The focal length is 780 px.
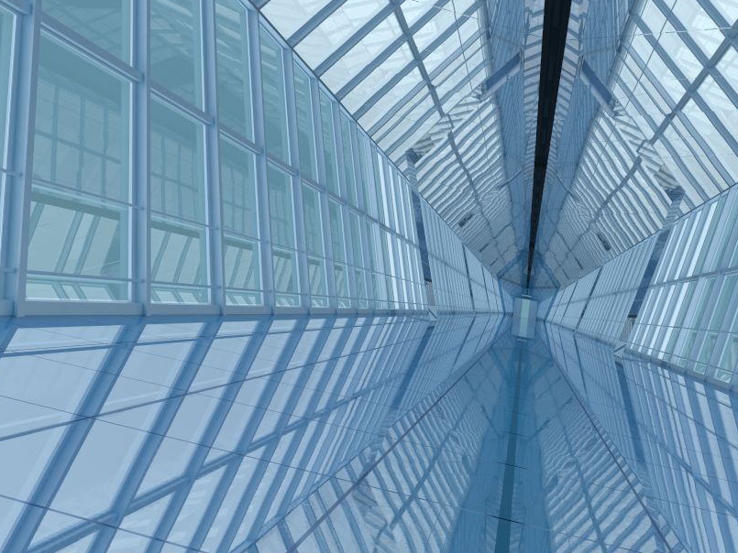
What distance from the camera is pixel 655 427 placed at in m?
6.45

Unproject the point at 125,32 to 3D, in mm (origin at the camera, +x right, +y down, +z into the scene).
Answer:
(-12498, -11896, 38018)

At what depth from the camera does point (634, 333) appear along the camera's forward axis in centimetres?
2084

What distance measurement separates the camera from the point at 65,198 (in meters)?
36.6

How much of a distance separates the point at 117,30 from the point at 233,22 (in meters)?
6.89

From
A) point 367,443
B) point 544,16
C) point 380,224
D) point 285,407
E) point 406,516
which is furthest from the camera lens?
point 380,224

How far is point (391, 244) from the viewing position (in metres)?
22.1

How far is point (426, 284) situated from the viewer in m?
22.3

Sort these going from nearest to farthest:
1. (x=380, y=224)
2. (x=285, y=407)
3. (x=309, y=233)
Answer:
1. (x=285, y=407)
2. (x=380, y=224)
3. (x=309, y=233)

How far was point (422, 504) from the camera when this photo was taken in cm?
286

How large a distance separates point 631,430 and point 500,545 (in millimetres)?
3649

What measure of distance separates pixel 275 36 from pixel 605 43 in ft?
21.6

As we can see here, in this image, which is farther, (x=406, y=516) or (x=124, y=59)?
(x=124, y=59)

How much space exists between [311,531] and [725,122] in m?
12.3

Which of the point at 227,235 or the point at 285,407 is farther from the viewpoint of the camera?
the point at 227,235

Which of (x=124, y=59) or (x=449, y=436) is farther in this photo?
(x=124, y=59)

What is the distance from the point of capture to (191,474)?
2.67 metres

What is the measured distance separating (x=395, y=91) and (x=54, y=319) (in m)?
9.42

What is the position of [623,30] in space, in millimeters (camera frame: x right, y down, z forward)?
(2792, -2561, 8103)

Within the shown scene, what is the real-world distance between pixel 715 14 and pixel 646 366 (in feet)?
37.6

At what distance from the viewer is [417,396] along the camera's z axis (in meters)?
5.55

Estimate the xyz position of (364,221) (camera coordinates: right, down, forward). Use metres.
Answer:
(-0.11, -1.31, 19.66)

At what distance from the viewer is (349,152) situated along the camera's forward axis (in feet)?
114
